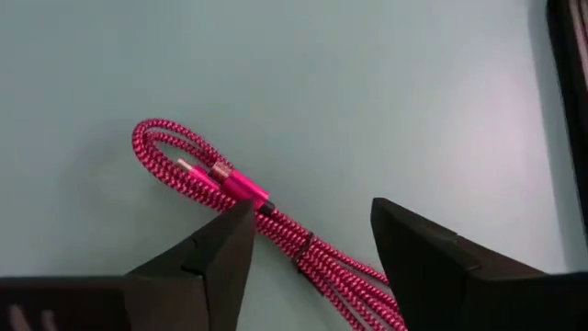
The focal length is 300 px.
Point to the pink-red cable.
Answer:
(197, 175)

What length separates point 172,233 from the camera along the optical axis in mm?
112

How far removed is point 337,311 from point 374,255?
2.9 centimetres

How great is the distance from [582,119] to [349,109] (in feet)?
0.549

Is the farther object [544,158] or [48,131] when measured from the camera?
[544,158]

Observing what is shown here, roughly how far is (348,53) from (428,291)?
0.121 metres

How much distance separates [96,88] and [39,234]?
2.22 inches

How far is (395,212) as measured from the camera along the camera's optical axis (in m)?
0.092

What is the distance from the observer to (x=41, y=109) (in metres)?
0.109

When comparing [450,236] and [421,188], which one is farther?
[421,188]

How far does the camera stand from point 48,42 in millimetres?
115

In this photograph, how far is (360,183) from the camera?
0.461ft

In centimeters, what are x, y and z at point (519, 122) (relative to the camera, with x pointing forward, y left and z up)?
(18.4, -14.2, 2.5)

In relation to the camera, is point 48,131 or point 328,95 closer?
point 48,131

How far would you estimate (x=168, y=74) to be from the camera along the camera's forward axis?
0.412 ft

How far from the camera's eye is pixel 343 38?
0.157 m

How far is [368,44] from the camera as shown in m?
0.162

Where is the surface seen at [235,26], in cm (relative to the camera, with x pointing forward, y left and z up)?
(14.0, 2.6, 6.4)
